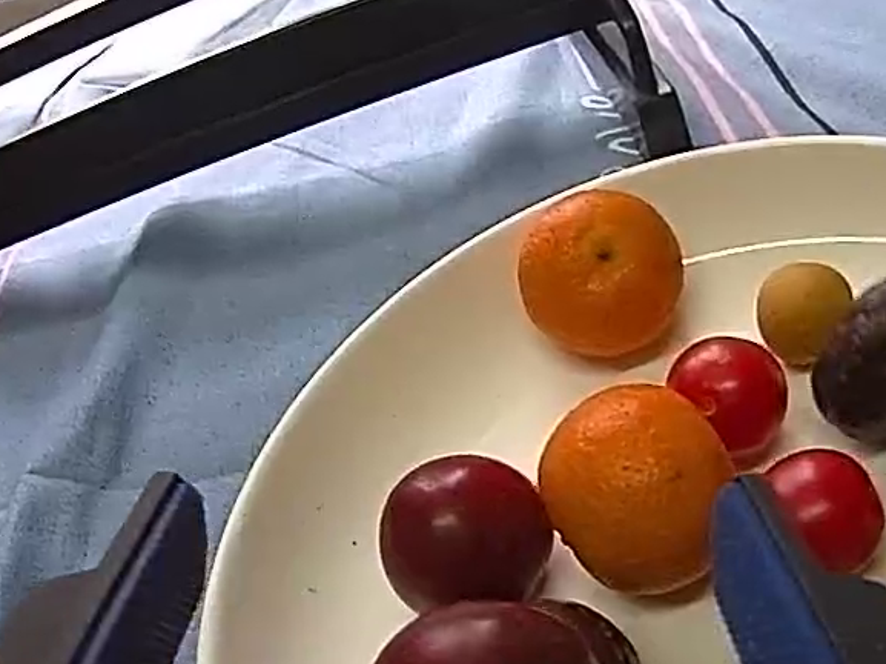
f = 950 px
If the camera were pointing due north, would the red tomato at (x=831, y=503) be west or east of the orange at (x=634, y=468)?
east
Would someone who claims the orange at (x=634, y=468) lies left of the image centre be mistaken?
yes
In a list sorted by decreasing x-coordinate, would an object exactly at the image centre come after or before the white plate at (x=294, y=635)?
before
